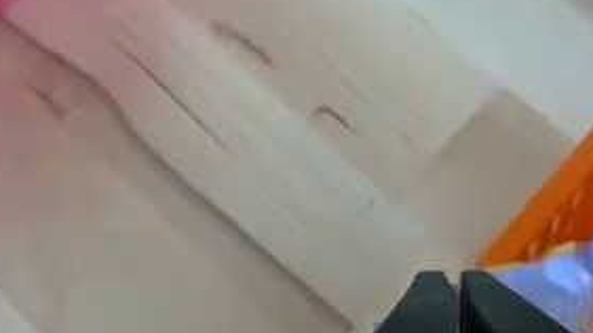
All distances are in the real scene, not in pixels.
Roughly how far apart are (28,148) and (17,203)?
1.6 cm

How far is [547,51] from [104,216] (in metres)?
0.128

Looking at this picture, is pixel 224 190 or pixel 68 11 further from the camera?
pixel 68 11

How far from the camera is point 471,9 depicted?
0.615ft

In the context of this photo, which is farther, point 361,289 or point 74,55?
point 74,55

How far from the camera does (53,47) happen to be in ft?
0.690

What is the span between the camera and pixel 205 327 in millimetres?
180

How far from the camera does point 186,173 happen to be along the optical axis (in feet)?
0.631

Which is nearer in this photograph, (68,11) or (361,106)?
(361,106)

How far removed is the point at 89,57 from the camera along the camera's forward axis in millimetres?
207

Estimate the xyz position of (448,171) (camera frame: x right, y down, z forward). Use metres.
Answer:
(0.040, 0.001, 0.177)

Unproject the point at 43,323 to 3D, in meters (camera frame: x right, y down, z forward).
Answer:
(-0.065, 0.041, 0.190)

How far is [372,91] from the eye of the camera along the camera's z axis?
0.614 ft

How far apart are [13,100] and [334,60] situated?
92mm

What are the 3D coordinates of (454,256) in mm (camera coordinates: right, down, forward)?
(41, 23, 171)

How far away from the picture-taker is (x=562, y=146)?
172 millimetres

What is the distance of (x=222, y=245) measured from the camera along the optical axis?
18.5 centimetres

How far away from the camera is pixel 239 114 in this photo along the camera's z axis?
0.194 m

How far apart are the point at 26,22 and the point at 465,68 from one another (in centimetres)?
12.8

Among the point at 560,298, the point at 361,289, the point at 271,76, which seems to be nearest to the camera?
the point at 560,298

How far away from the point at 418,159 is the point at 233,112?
0.053m

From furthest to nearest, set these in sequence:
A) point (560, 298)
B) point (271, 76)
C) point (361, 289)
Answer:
point (271, 76) > point (361, 289) > point (560, 298)
